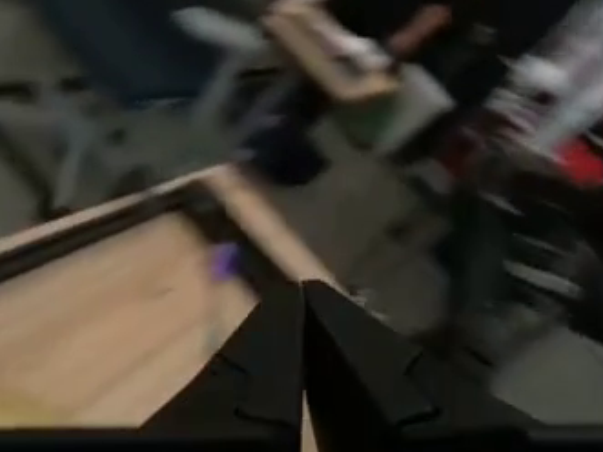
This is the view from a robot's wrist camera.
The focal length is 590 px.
The surface at (443, 405) is how far from the camera (m)? Just the number. -> 0.06
what depth is the surface at (237, 197) at
I need it in m. Just the number. -> 0.88
Which is farther away in this picture, the surface at (10, 73) or the surface at (505, 42)? -> surface at (505, 42)
Tell which is farther away: the surface at (531, 39) or the surface at (368, 70). -> surface at (531, 39)
